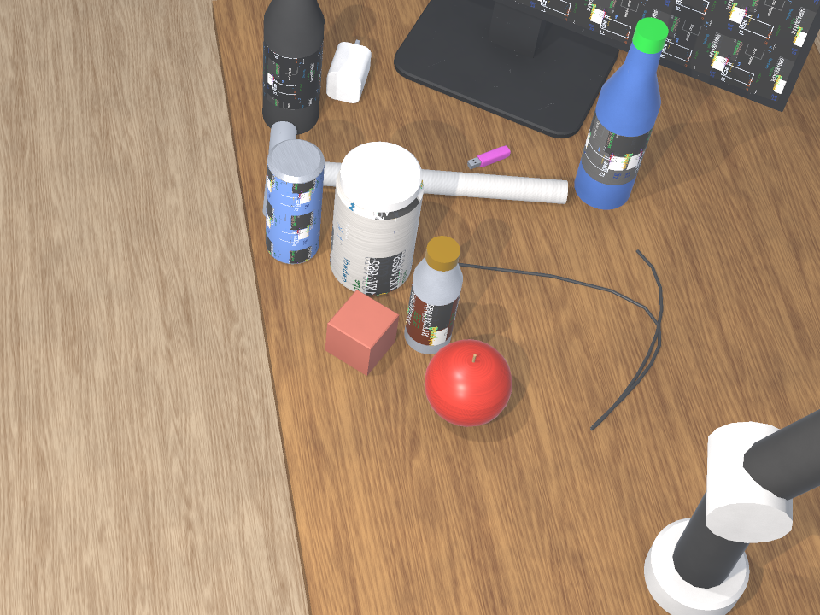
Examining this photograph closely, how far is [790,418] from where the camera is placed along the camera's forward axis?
139.7 centimetres

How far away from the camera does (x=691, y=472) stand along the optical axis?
1.35 meters

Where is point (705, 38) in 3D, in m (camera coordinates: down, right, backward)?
(-0.273, 0.301, -1.485)

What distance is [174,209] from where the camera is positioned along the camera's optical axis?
2.31m

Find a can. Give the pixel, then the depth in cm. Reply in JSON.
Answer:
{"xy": [294, 201], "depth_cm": 135.9}

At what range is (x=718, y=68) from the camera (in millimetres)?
1507

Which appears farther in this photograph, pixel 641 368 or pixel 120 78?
pixel 120 78

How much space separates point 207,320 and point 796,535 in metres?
1.10

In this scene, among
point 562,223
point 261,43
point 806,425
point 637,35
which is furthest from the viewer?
point 261,43

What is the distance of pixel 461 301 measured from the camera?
143.9 cm

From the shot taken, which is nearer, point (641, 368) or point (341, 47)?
point (641, 368)

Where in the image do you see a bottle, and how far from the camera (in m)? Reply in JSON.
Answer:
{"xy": [623, 122], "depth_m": 1.413}

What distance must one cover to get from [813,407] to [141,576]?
3.162 ft

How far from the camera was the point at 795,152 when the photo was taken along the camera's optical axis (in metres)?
1.59

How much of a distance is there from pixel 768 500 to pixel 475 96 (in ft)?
2.10

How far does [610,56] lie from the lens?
163.5cm

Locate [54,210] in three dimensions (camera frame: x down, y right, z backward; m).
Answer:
(-0.152, -0.556, -2.285)

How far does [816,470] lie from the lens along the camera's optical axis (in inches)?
42.11

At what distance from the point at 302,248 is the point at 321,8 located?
1.187 ft
